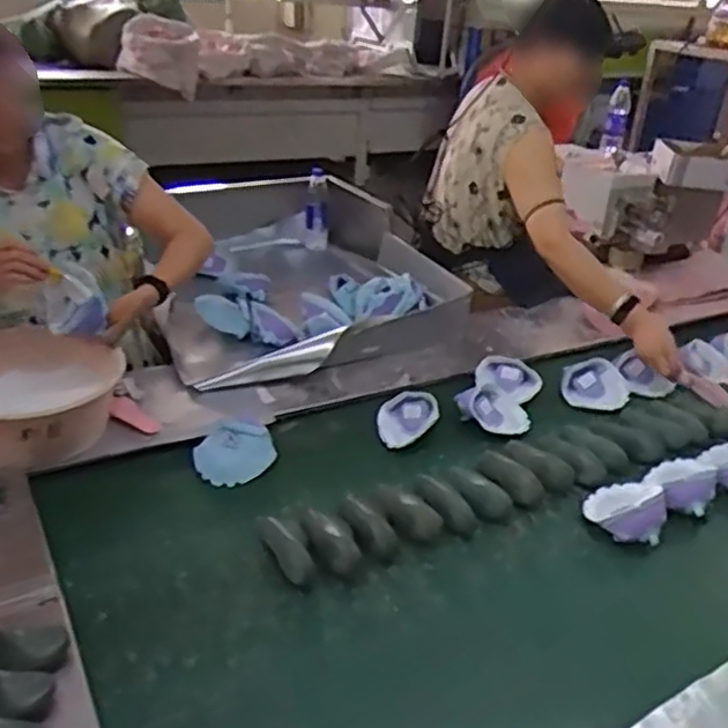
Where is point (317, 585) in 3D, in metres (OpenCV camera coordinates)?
(-0.068, 0.321, 1.094)

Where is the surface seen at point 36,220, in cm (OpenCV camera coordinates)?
(-62.1, -27.3, 142.9)

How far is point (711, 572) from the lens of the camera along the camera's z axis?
1.181m

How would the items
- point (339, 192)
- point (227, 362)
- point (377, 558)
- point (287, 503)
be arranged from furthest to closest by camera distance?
point (339, 192) > point (227, 362) > point (287, 503) > point (377, 558)

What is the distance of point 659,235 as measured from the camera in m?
2.227

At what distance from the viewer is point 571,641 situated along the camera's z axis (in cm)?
113.6

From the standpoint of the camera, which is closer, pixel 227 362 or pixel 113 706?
pixel 113 706

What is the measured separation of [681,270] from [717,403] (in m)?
0.943

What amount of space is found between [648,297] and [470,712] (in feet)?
4.332

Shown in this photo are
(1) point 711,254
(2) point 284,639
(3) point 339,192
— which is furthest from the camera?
(1) point 711,254

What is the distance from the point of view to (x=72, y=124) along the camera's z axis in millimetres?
1506

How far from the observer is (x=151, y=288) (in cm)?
143.6

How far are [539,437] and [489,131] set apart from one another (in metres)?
0.760

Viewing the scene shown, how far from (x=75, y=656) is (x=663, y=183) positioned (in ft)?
6.440

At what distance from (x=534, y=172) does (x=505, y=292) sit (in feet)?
1.117

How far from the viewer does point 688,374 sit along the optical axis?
1.567m

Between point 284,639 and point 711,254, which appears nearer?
point 284,639

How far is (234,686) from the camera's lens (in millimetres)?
942

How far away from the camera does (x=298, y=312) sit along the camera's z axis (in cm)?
171.5

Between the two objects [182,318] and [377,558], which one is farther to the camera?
[182,318]

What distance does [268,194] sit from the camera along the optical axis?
2294 millimetres

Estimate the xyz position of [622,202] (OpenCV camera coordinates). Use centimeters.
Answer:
(76.3, -47.7, 222.9)

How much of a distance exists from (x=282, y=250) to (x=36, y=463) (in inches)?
46.08
